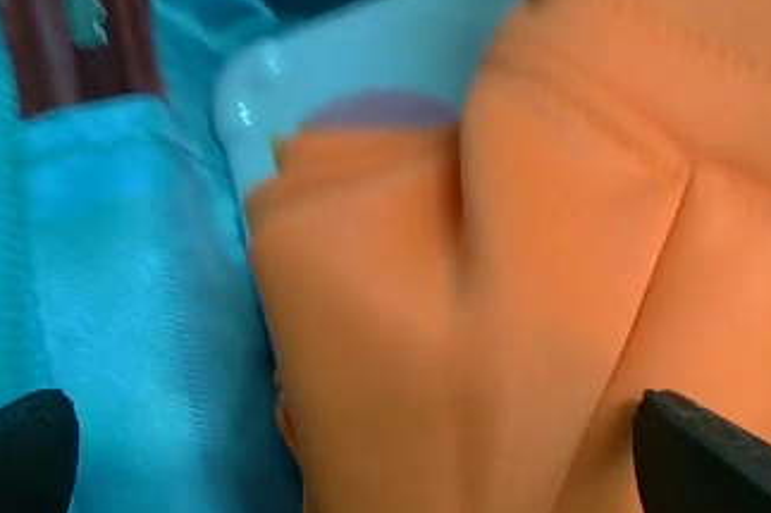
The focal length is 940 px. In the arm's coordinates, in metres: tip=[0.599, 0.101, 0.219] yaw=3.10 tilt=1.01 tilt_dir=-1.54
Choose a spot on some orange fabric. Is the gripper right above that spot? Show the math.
Orange fabric: pixel (714, 246)
Where the gripper would land: (357, 408)
Offset right in the picture ≈ 0.062 m
Offset up in the picture ≈ 0.028 m
Picture right, in the arm's axes = (cos(yaw), sin(yaw)) = (cos(3.10), sin(3.10)) = (-0.999, 0.042)
Picture up, in the arm's axes = (-sin(yaw), cos(yaw)) = (-0.042, -0.999)
Move = offset right × picture right + offset up × picture up = 0.062 × (-0.999, 0.042) + 0.028 × (-0.042, -0.999) = (-0.063, -0.025) m
New position = tip + move = (0.599, 0.101) + (-0.063, -0.025) = (0.536, 0.076) m
Distance to move = √((-0.063)² + (-0.025)²) = 0.068 m
Lined up (within 0.02 m)? 0.068 ≥ 0.02, so no
